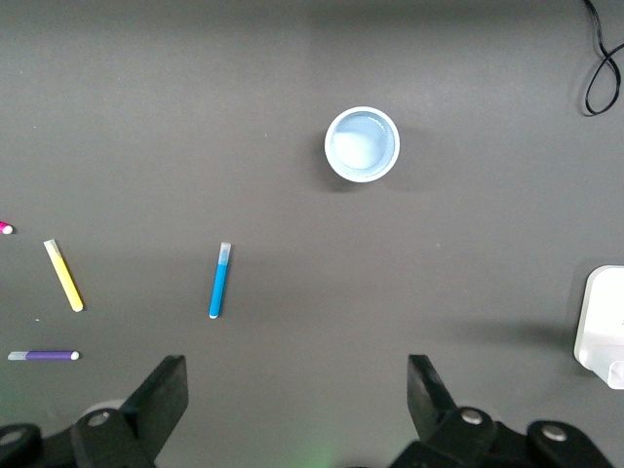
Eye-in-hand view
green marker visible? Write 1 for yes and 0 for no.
0
